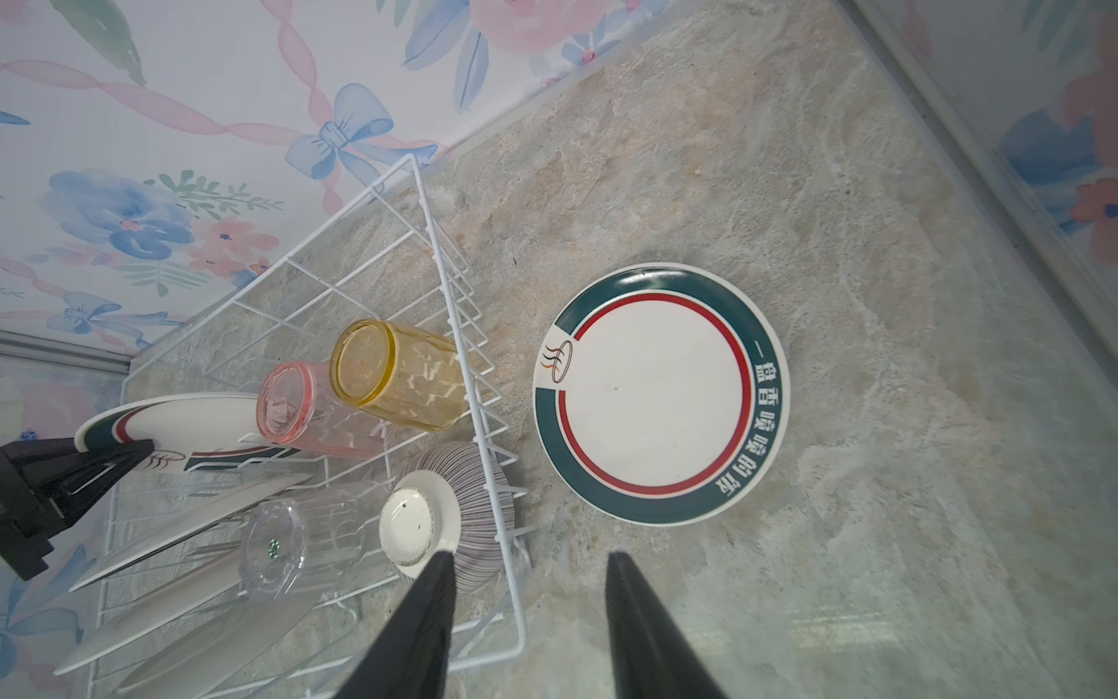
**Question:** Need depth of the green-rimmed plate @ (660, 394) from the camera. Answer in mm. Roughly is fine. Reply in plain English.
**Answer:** About 289 mm from the camera.

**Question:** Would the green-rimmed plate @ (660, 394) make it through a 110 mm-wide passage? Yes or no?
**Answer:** no

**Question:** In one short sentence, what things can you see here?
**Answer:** There is a white wire rack with plates, coloured and clear glasses and a striped bowl, another plate on the counter, and black gripper parts.

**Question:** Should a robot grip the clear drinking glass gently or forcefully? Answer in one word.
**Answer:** Gently

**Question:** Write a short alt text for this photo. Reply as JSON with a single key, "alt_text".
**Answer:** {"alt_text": "A robot's view of a white wire dish rack holding dishes and glasses, beside a plate lying on a stone-patterned surface."}

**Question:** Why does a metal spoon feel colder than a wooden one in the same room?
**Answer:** Metal conducts heat away from your hand faster than wood does.

